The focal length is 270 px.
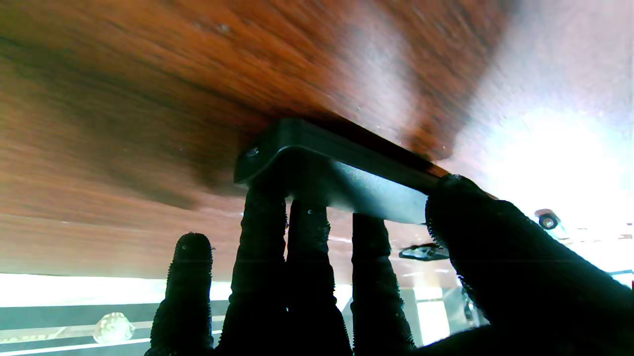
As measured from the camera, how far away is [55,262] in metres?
0.266

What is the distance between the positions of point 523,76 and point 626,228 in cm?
28.5

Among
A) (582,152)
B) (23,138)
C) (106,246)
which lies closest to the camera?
(23,138)

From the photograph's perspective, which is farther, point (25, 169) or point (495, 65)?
point (25, 169)

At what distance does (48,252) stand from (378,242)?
283 mm

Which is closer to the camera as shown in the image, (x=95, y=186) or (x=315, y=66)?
(x=315, y=66)

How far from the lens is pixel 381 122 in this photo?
84 mm

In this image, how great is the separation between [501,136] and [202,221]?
15.8cm

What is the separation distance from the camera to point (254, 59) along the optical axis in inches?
2.41

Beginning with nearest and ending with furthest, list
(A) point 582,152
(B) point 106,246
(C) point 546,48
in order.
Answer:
(C) point 546,48
(A) point 582,152
(B) point 106,246

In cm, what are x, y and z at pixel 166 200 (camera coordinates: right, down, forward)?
(-7.3, 1.1, 13.4)

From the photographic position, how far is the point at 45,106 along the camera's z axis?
0.071 m

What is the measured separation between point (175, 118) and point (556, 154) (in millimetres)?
140

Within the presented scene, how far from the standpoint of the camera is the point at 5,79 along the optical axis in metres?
0.063

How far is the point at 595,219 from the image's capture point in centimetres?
20.1

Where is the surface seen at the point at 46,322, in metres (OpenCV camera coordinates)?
(-0.329, 0.176, 0.326)

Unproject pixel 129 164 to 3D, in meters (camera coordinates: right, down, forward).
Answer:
(-0.069, -0.005, 0.101)

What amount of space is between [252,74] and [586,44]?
0.256 ft

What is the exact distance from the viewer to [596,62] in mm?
65

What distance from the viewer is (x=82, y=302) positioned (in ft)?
1.161

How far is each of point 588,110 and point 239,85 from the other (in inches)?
4.13

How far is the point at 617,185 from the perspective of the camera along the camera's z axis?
14.0 centimetres
